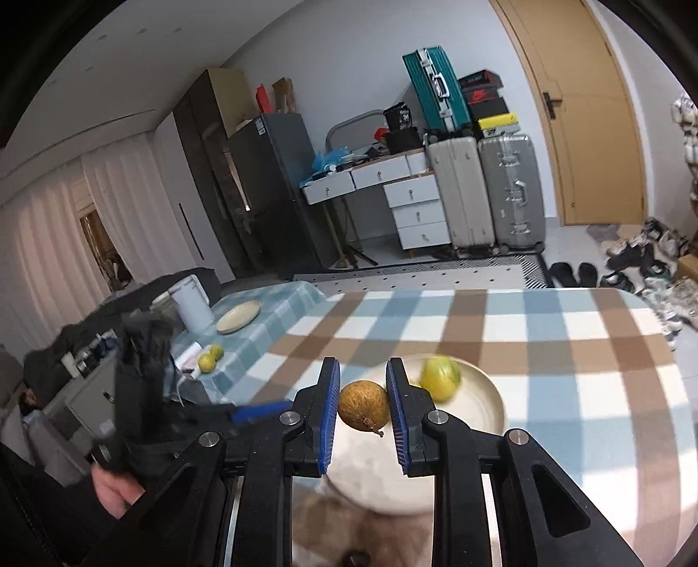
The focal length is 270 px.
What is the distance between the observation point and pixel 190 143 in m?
2.063

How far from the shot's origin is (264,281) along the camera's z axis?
2458 mm

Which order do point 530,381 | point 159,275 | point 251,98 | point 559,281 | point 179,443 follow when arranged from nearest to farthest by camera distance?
point 179,443
point 530,381
point 559,281
point 251,98
point 159,275

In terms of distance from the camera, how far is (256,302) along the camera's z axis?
997mm

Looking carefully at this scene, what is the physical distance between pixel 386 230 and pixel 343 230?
38.5 centimetres

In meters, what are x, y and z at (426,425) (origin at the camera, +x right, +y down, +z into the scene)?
(0.020, 0.037, 0.074)

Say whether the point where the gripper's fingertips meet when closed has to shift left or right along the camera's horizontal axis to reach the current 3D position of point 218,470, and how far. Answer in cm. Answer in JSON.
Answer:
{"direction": "left", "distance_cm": 4.0}

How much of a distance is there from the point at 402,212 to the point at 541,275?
37.97 inches

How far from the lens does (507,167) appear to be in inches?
48.12

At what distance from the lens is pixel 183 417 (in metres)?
0.153

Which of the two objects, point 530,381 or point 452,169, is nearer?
point 530,381

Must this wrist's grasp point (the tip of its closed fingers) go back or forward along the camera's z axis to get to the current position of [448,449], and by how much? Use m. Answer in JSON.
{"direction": "back", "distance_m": 0.067}

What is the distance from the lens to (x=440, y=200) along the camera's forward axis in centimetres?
154.1

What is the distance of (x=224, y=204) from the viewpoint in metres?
2.377

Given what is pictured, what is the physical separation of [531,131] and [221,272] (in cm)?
350.2

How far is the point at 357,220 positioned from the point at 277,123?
113.5cm

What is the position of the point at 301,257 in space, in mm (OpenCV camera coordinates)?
(-509, -381, 2221)

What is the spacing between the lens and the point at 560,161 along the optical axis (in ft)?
4.506

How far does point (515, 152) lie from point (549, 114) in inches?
28.67

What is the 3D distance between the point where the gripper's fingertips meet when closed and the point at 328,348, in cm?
33.7

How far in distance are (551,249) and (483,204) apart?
1.801ft

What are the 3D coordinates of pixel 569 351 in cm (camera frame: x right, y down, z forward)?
(26.9, 6.4, 26.4)

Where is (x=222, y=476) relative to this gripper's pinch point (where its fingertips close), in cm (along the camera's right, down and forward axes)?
(-4.0, 1.3, -7.4)

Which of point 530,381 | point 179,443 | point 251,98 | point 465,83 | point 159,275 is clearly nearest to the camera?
point 179,443

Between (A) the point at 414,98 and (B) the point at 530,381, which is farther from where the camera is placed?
(A) the point at 414,98

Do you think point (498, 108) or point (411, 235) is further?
point (411, 235)

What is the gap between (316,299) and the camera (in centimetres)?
109.1
